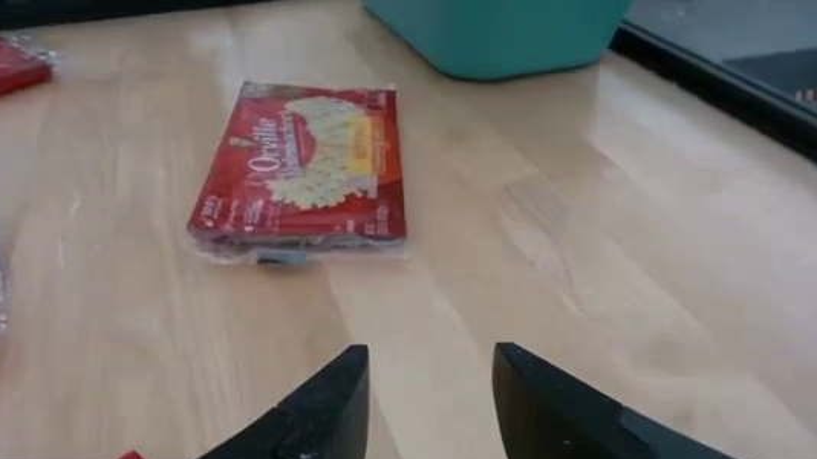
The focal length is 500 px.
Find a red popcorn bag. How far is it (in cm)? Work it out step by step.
Location: (303, 188)
Endpoints: (210, 172), (401, 172)
Size in the image = 401 − 210 = 191 px
Actual size ≈ 10.2 cm
Distance from the camera = focal length × actual size ÷ size in the image = 500 × 10.2 ÷ 191 = 26.7 cm
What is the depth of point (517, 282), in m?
0.226
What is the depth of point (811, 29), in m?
2.723
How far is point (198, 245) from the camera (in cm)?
24.3
